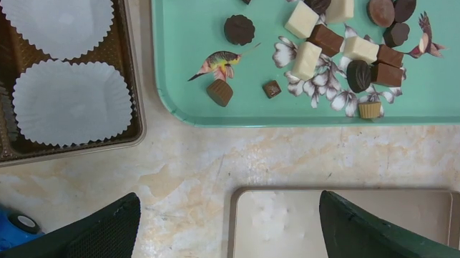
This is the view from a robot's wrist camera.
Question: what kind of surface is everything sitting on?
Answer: A pale cream, marble-look surface with light brown veining.

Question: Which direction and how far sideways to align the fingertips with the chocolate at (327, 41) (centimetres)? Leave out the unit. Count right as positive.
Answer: 10.2

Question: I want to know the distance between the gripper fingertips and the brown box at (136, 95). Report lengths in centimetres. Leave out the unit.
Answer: 13.6

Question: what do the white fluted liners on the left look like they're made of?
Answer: They look like they're made of thin pleated paper.

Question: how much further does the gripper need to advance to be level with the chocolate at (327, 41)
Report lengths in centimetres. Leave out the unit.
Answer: 22.3

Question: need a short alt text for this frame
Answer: Gripper above trays and assorted sweets

